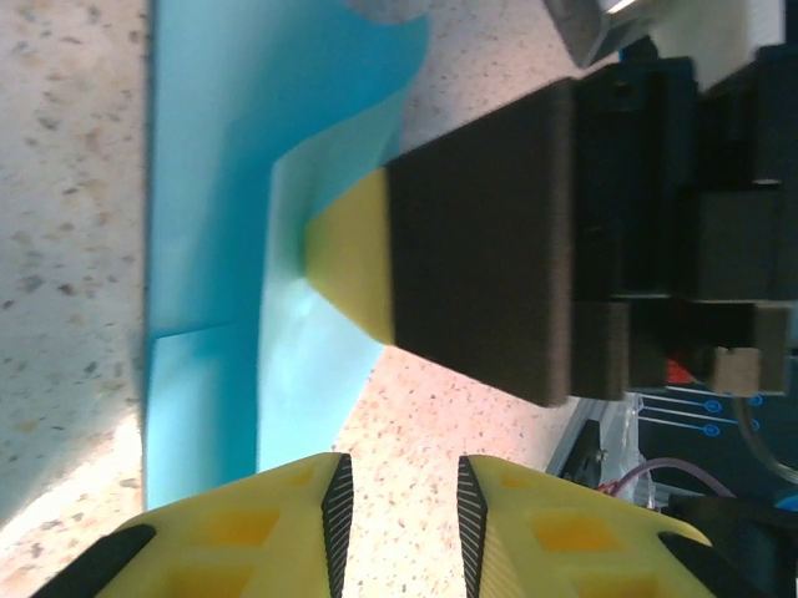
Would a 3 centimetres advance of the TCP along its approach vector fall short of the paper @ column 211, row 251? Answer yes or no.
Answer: yes
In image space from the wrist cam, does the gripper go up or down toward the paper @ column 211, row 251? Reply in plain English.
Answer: It's up.
